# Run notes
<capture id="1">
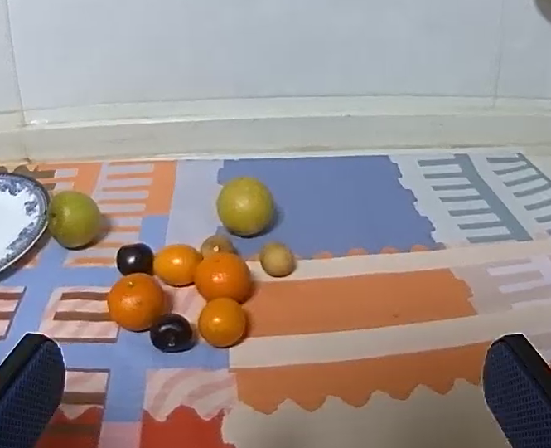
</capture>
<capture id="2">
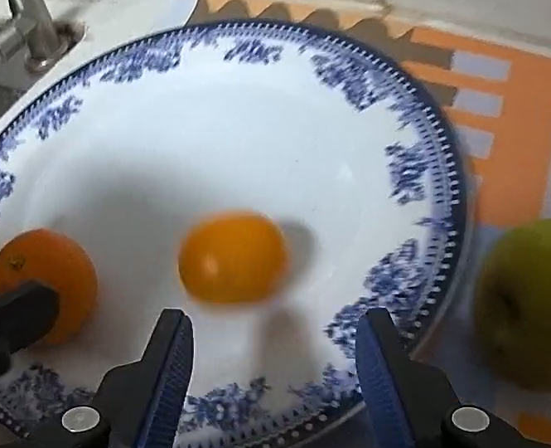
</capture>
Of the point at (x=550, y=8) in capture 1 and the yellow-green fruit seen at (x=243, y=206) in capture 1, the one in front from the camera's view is the yellow-green fruit seen at (x=243, y=206) in capture 1.
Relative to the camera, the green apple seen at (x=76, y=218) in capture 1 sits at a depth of forty centimetres.
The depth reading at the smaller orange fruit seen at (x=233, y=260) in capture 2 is fourteen centimetres.
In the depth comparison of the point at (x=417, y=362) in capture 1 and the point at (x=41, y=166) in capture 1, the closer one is the point at (x=417, y=362) in capture 1.
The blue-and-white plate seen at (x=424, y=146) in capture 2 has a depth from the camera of nineteen centimetres.
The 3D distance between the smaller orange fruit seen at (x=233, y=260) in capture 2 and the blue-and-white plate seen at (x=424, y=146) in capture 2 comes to nine centimetres.
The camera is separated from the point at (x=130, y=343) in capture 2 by seventeen centimetres.
